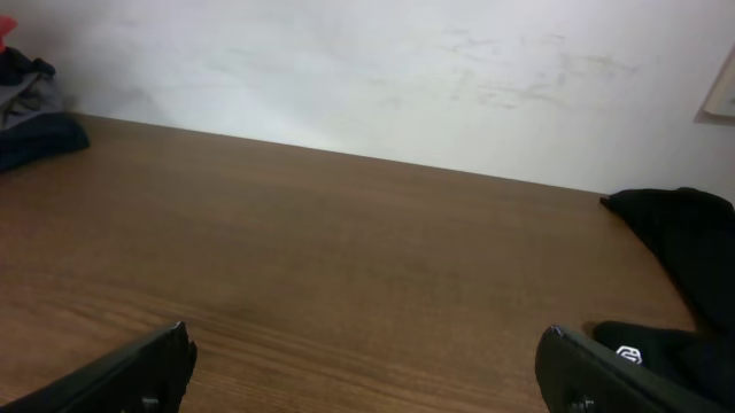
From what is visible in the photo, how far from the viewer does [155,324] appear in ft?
0.982

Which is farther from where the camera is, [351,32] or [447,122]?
[447,122]

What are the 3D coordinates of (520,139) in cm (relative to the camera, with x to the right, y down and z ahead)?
(23.9, -10.1, 56.6)

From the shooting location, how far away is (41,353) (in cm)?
26.8

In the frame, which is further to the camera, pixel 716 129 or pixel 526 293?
pixel 716 129

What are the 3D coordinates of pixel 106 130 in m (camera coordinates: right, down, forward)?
(-0.453, -0.132, 0.649)

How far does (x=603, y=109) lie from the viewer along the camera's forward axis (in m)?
0.522

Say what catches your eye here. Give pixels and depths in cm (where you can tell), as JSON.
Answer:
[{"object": "red shirt", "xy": [6, 26]}, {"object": "white wall", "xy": [368, 69], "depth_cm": 56.1}]

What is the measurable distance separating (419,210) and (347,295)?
18.7 cm

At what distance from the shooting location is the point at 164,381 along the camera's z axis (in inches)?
3.27

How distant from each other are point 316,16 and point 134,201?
13.93 inches

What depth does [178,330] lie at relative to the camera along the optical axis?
90 mm

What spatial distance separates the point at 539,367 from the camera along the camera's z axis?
9.5 cm

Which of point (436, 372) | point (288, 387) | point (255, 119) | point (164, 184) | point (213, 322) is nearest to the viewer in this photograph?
point (288, 387)

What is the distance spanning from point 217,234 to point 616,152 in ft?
1.844

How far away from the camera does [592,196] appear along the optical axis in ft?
1.857

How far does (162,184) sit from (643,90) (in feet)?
2.176

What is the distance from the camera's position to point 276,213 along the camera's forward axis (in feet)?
1.493
